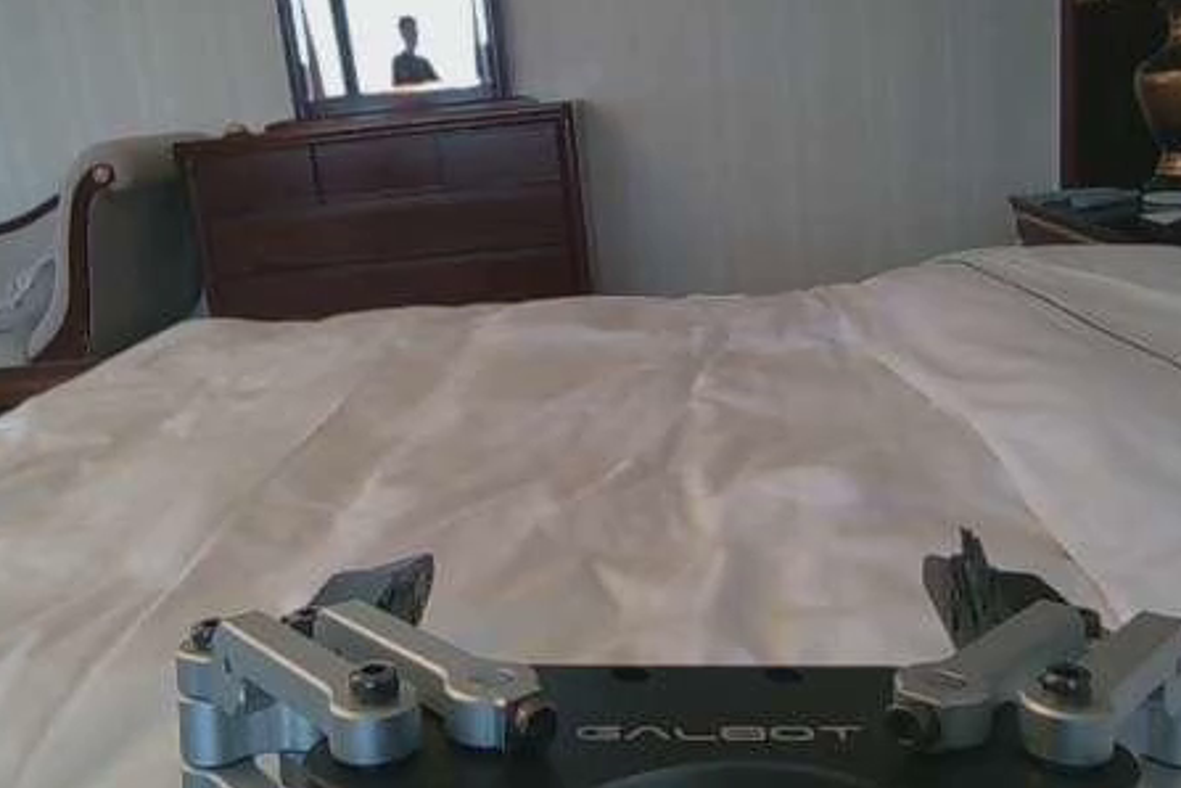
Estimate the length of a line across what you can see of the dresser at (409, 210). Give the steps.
Physical span ≈ 113.0 cm
Edge pixels: (199, 232), (580, 194)
Span in the image = √((580 − 199)² + (232 − 194)²) = 383 px
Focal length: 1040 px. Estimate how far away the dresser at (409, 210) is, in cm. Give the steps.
Depth = focal length × physical span ÷ span in the image = 1040 × 113.0 ÷ 383 = 306.8 cm
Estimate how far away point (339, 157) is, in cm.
298.3
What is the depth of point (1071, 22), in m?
3.212
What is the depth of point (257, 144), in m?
2.976
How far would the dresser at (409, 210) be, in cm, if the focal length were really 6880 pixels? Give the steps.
Depth = focal length × physical span ÷ span in the image = 6880 × 113.0 ÷ 383 = 2029.9 cm
